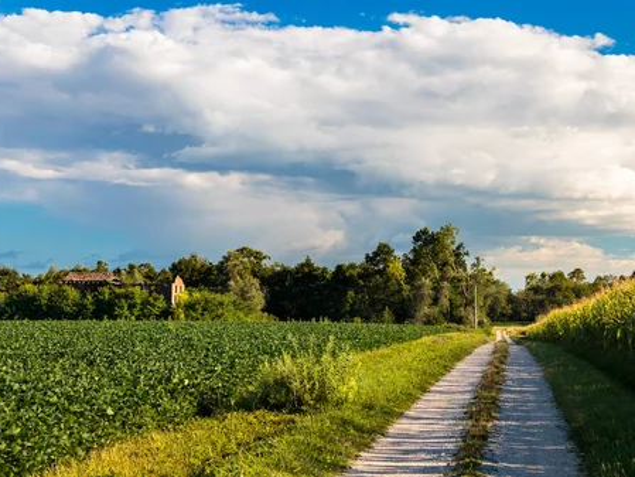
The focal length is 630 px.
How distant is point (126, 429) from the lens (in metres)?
12.9

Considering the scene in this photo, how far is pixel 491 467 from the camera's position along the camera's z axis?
9951 mm

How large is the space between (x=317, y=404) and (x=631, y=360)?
37.8 ft

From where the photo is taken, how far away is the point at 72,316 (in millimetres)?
75701

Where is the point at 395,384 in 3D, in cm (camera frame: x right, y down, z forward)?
(243, 457, 1975)

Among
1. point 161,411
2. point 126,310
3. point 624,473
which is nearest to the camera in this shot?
point 624,473

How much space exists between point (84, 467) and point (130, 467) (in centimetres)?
78

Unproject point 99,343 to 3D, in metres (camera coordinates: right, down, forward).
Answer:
(-8.97, 4.32, 25.88)

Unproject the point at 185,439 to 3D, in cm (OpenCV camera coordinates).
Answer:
(-261, 399, 1248)

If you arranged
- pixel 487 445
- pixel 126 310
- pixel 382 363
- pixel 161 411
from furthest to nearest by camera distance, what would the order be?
pixel 126 310 > pixel 382 363 > pixel 161 411 > pixel 487 445

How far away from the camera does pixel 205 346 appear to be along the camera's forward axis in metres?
24.2

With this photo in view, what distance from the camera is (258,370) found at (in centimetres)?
1859

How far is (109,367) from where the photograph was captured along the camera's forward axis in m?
16.7

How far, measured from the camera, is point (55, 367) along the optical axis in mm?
15401

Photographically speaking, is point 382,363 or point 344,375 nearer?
point 344,375

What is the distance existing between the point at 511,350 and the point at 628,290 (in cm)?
1721

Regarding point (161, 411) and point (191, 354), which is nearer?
point (161, 411)

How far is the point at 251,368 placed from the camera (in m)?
19.0

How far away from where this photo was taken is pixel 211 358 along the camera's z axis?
63.4 ft

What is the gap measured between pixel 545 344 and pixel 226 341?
977 inches

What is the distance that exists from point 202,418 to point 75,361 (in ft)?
16.0

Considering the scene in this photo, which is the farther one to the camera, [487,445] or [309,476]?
[487,445]

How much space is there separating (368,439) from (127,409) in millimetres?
5008
